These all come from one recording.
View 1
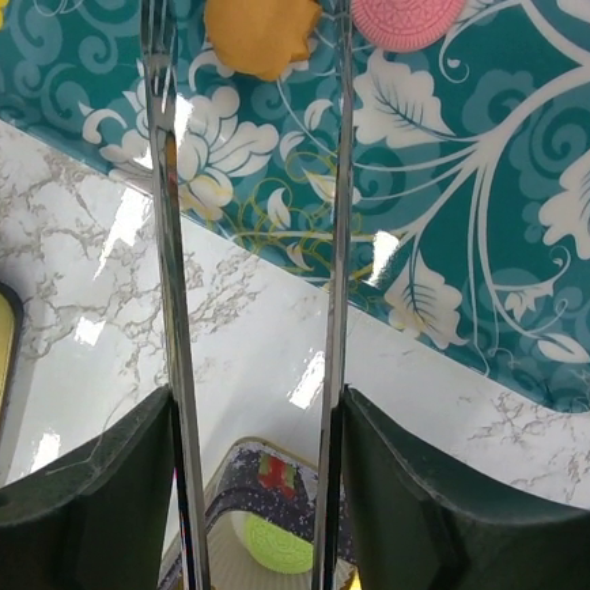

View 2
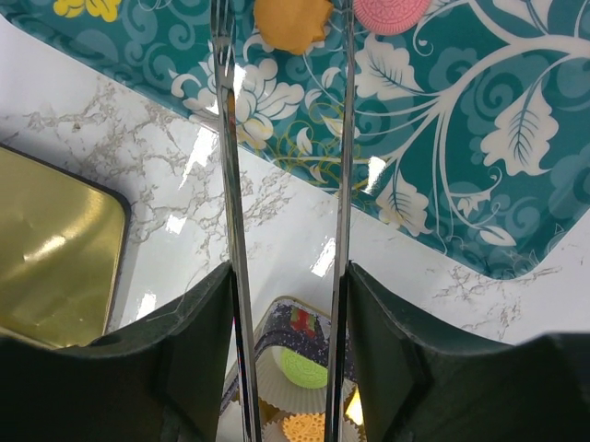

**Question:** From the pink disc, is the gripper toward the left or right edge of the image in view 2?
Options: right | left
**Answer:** left

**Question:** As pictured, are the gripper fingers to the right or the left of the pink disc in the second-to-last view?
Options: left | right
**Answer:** left

